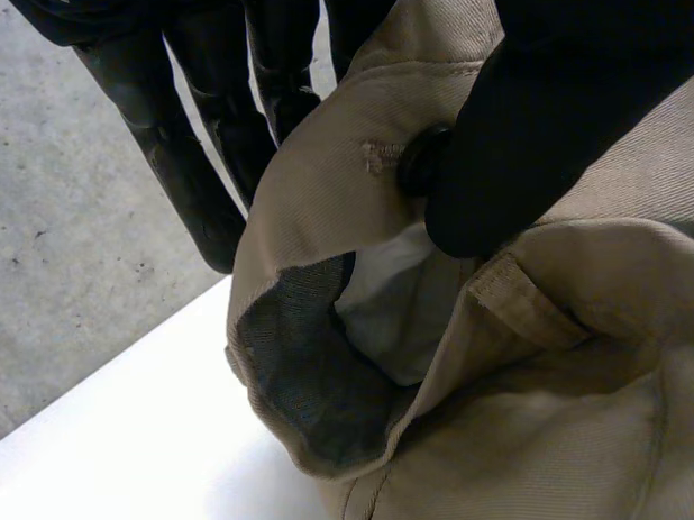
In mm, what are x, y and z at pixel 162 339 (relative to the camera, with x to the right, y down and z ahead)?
(-223, 97, 530)

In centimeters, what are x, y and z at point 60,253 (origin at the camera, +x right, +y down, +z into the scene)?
(-33.9, -0.8, 51.7)

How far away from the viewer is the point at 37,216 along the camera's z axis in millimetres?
506

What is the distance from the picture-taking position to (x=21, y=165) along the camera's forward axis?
0.503m

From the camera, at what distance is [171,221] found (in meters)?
0.615

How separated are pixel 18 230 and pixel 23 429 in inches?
8.48

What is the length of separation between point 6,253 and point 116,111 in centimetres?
22.7

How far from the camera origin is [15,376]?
470 millimetres

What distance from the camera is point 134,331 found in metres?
0.560

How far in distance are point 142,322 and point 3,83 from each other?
317mm

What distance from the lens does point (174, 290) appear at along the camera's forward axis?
604 mm

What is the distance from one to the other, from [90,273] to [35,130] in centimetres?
17.8

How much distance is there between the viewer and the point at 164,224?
608 mm

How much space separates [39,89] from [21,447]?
404 millimetres

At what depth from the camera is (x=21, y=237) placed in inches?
19.40

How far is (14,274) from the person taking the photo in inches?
18.99

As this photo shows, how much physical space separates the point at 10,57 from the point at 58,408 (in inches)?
15.92

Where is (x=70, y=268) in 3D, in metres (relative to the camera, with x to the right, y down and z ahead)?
(-0.330, 0.011, 0.521)
